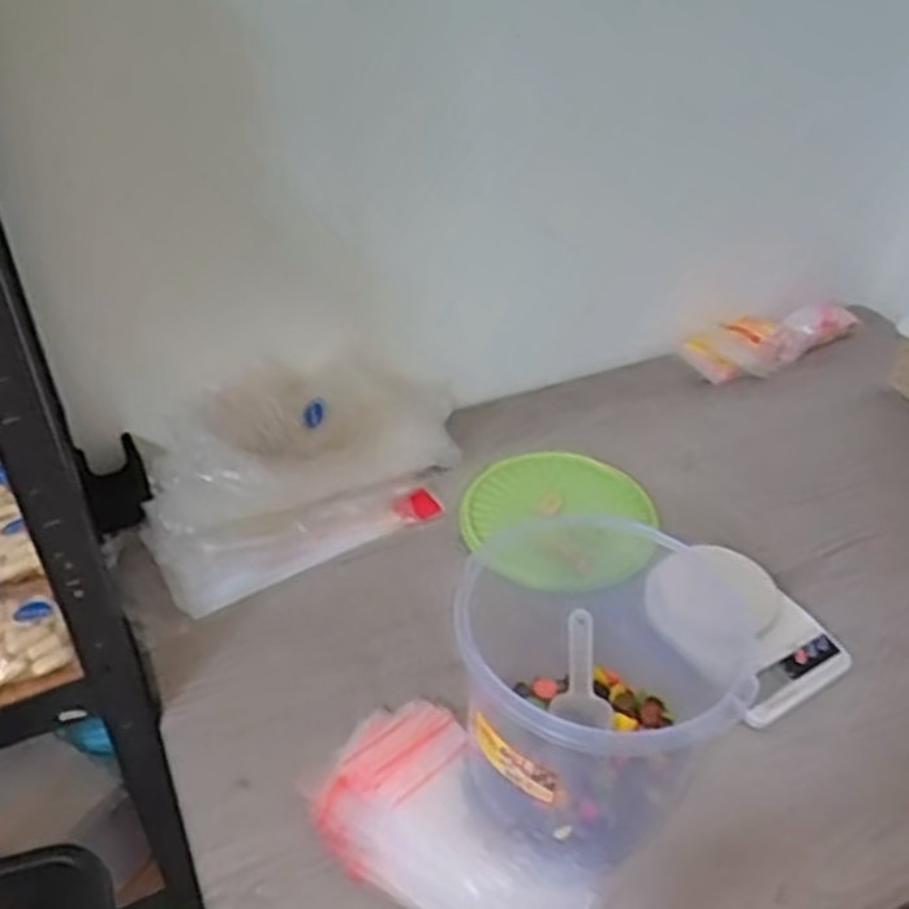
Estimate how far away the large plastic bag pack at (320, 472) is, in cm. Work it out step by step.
Opposite edges: (141, 539), (451, 400)
Real span ≈ 35.6 cm
Span in pixels = sqrt((451 - 141)^2 + (539 - 400)^2) = 340 px
Focal length ≈ 930 px
Depth = focal length * real span / span in pixels = 930 * 35.6 / 340 = 97.4 cm
